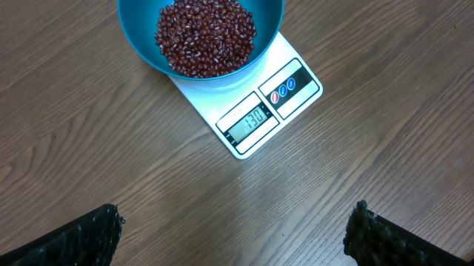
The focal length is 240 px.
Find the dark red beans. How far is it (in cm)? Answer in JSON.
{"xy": [206, 35], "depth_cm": 28.0}
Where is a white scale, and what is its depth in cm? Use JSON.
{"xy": [215, 100], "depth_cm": 31.0}
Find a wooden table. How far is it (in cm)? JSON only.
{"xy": [385, 111], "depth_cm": 34.1}
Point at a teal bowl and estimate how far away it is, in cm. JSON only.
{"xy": [141, 37], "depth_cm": 26.2}
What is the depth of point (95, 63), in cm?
33.4
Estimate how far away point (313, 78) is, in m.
0.323
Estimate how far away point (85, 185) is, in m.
0.319
